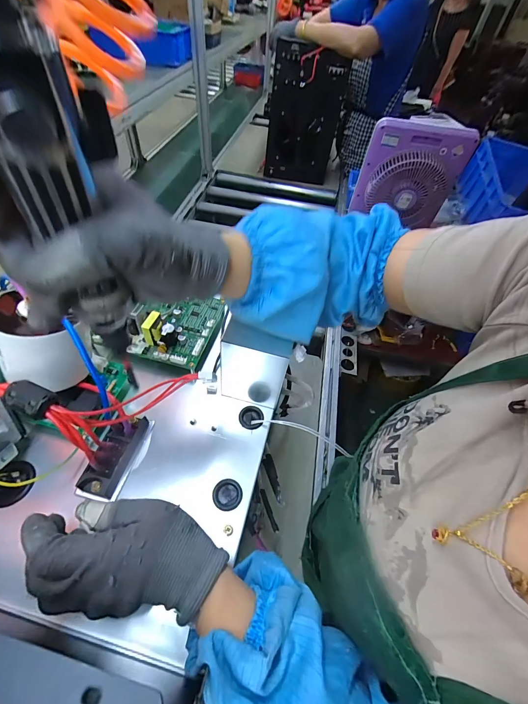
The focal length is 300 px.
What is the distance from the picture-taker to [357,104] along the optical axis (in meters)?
1.28

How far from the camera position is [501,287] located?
20.6 centimetres

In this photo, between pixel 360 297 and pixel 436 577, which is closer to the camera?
pixel 436 577

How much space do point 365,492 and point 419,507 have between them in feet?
0.15

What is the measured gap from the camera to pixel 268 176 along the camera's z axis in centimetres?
135.2

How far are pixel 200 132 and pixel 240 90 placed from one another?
36.55 inches

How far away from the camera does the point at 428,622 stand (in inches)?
6.75

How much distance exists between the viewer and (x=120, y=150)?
1242 millimetres

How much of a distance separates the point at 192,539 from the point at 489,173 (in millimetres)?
1514

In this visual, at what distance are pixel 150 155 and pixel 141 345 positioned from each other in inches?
51.88

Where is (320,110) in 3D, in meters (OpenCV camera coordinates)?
(0.208, -0.896, 1.132)

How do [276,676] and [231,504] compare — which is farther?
[231,504]

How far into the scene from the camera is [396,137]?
923 millimetres

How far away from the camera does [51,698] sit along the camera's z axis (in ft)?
0.40

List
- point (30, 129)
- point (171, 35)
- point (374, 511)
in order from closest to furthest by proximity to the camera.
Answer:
1. point (30, 129)
2. point (374, 511)
3. point (171, 35)

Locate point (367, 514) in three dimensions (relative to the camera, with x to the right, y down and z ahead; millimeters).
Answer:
(79, 124, 234)

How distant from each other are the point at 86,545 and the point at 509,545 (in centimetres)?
26.1

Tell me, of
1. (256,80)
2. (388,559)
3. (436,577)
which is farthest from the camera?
(256,80)

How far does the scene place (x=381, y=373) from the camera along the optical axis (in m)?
1.46

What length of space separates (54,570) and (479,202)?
1500 millimetres

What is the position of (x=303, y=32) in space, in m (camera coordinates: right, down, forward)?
(0.126, -1.009, 0.962)

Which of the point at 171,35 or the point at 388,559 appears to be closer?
the point at 388,559

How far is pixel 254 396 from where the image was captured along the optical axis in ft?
1.23
